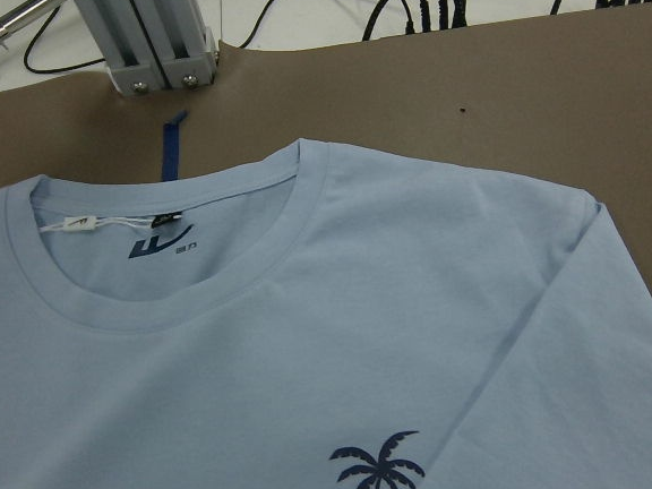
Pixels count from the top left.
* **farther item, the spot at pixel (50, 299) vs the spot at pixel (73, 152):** the spot at pixel (73, 152)
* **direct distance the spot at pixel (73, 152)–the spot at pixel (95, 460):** 19.7 cm
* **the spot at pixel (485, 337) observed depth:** 25.3 cm
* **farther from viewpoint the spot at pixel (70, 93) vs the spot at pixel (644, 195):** the spot at pixel (70, 93)
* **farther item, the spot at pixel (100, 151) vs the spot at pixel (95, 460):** the spot at pixel (100, 151)
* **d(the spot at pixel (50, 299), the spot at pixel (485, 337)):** 22.9 cm
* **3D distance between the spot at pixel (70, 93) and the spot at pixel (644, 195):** 37.2 cm
